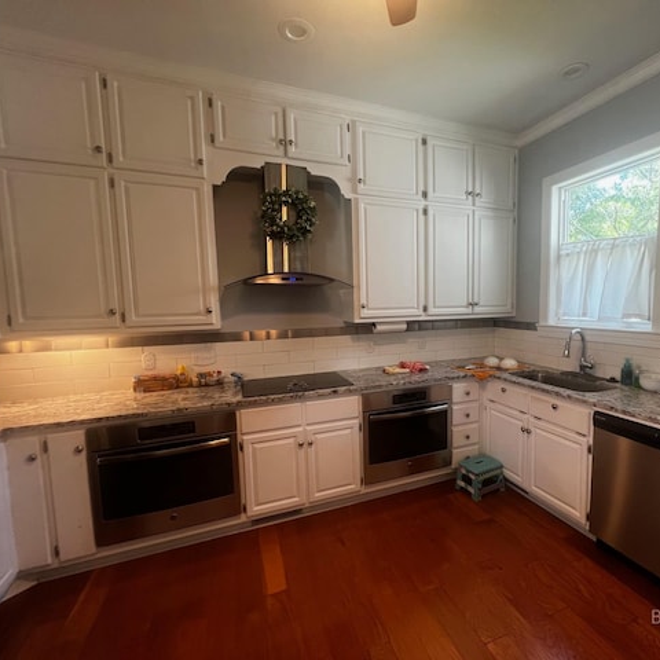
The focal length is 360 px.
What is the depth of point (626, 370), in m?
2.381
